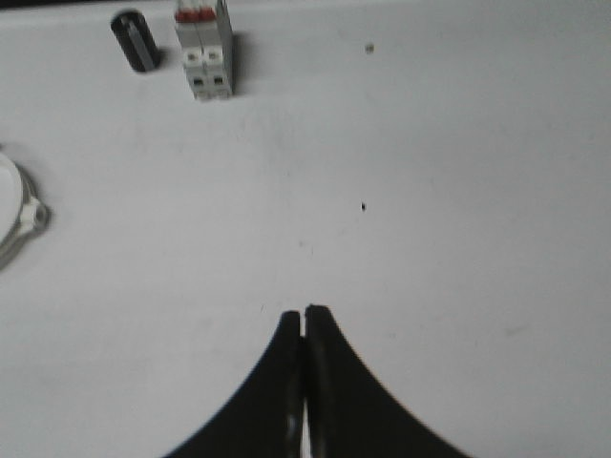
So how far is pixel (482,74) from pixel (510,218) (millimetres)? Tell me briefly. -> About 149 mm.
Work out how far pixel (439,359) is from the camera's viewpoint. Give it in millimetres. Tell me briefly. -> Depth: 321 mm.
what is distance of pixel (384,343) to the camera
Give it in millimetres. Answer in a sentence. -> I'd estimate 327 mm.
